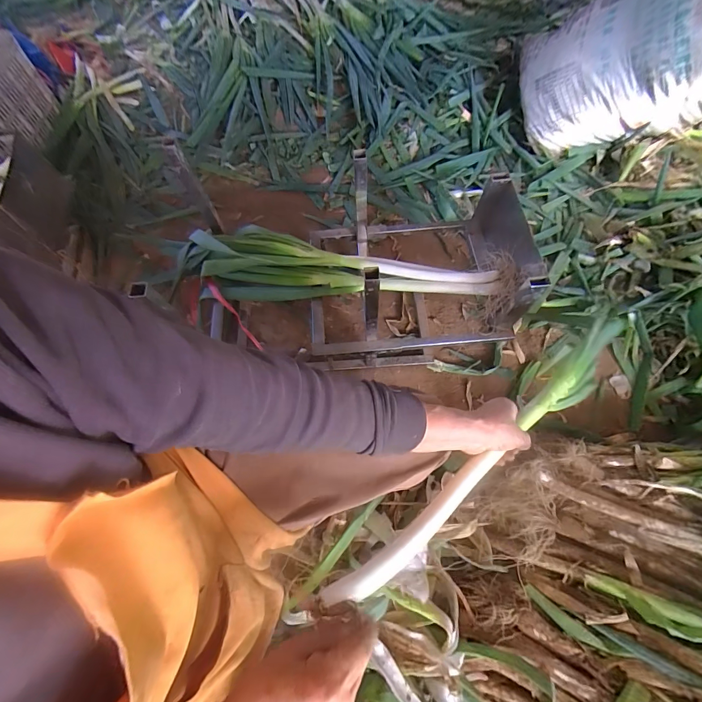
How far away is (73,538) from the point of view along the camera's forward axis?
7.13 inches

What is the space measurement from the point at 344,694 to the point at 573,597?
1.864 ft

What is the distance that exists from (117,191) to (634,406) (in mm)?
1727

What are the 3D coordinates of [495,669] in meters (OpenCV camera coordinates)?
(0.237, 0.522, 0.576)

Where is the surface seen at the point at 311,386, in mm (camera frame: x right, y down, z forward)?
(-37, 33, 331)

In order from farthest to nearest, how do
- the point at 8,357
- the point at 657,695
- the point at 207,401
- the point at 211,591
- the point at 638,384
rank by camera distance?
the point at 638,384 > the point at 657,695 > the point at 211,591 > the point at 207,401 > the point at 8,357

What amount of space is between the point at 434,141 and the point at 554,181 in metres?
0.429

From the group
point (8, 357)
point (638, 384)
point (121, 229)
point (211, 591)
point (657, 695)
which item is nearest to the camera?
point (8, 357)

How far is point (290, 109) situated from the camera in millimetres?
1344

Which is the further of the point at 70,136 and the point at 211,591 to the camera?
the point at 70,136

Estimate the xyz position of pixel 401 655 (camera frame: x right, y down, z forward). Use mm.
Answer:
(84, 500, 577)

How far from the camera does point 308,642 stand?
0.295 meters

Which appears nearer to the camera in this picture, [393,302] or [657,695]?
[657,695]

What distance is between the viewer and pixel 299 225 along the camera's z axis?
3.907 ft

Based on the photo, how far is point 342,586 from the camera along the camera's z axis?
0.335 m

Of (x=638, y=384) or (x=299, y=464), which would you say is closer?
(x=299, y=464)

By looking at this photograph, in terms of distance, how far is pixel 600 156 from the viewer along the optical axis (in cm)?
116.9

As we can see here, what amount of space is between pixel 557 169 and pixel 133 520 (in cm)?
146.1

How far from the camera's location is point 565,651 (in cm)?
57.3

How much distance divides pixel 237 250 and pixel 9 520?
73.3 centimetres

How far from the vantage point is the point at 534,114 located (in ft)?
3.853

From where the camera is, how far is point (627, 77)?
1.005 m

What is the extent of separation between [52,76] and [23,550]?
1.938 meters
